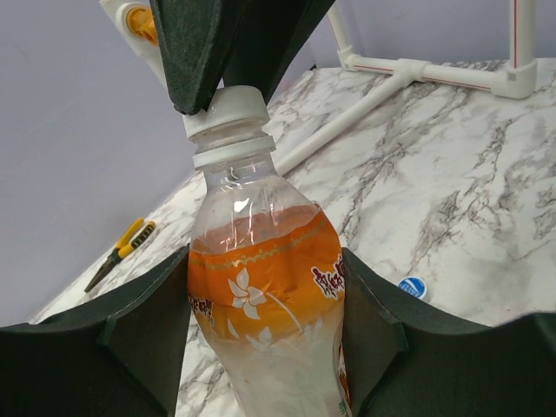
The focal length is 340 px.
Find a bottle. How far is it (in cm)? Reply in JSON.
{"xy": [265, 269], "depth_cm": 10.6}
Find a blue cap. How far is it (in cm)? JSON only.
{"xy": [413, 286], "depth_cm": 33.0}
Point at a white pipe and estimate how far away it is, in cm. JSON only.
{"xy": [400, 80], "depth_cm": 60.2}
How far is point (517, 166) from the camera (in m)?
0.394
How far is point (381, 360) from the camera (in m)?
0.079
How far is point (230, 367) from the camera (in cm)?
11.9
